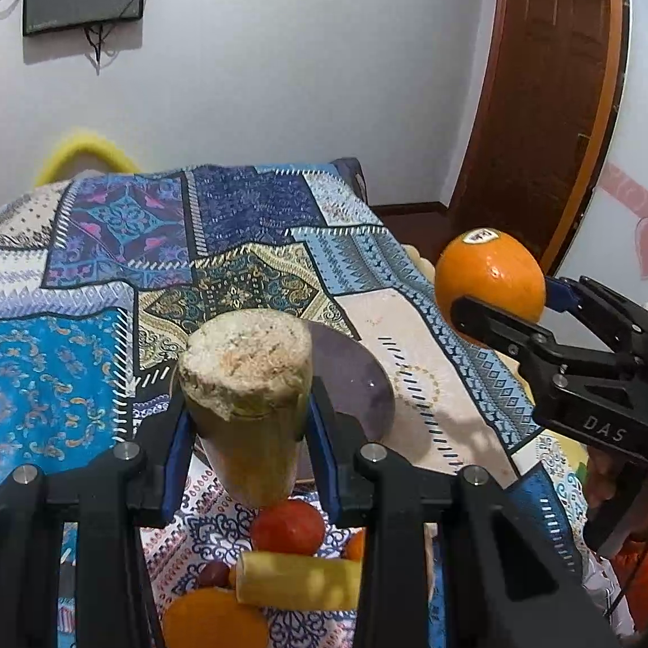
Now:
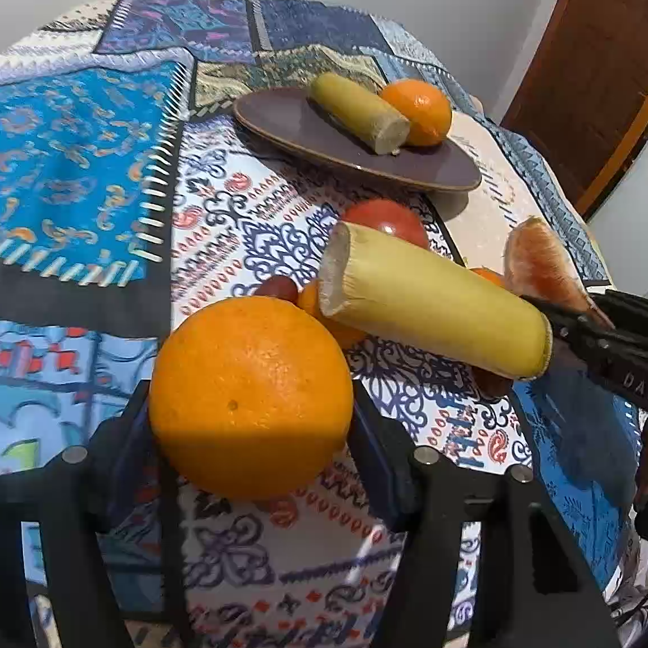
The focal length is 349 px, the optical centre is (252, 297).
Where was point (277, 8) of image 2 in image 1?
[212, 186]
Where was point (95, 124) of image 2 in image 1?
[59, 406]
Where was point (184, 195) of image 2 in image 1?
hidden
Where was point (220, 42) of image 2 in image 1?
[158, 251]
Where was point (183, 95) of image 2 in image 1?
[128, 356]
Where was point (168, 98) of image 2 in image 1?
[115, 368]
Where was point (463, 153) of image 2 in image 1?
[382, 378]
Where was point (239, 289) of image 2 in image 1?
[191, 569]
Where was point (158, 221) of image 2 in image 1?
hidden
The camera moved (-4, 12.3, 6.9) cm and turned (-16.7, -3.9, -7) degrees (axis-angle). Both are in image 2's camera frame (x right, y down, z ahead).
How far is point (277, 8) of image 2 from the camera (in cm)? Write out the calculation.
Match in image 1: (212, 186)
Lens distortion: too large to triangulate
Depth ≈ 42.5 cm
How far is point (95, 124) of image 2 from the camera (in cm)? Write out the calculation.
Match in image 1: (59, 406)
Lens distortion: too large to triangulate
Depth ≈ 21.6 cm
